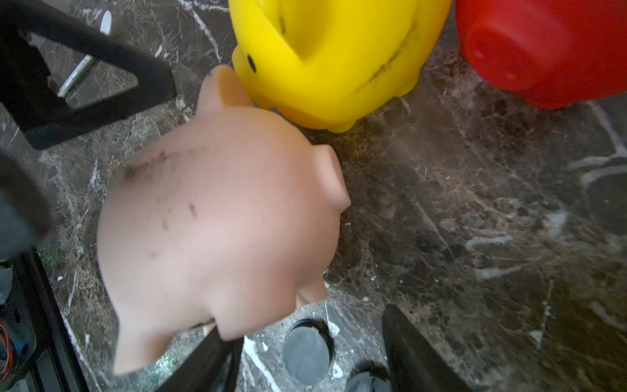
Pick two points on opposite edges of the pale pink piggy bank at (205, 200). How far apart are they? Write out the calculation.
Physical span ≈ 7.7 cm
Edges: (181, 125), (248, 334)
Span in pixels = sqrt((248 - 181)^2 + (334 - 125)^2) = 219 px
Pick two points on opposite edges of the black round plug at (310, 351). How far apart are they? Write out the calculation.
Physical span ≈ 3.5 cm
Edges: (282, 349), (334, 354)
Span in pixels = sqrt((334 - 282)^2 + (354 - 349)^2) = 52 px
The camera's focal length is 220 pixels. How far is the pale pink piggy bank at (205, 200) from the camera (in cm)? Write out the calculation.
Depth = focal length * physical span / span in pixels = 220 * 7.7 / 219 = 7.7 cm
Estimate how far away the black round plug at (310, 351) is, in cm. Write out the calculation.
Depth = focal length * physical span / span in pixels = 220 * 3.5 / 52 = 14.8 cm
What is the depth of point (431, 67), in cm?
15.6
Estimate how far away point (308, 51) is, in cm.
8.9
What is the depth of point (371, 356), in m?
0.138
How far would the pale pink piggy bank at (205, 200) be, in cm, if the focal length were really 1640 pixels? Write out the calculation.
Depth = focal length * physical span / span in pixels = 1640 * 7.7 / 219 = 57.7 cm
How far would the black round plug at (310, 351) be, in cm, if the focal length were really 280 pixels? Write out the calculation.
Depth = focal length * physical span / span in pixels = 280 * 3.5 / 52 = 18.8 cm
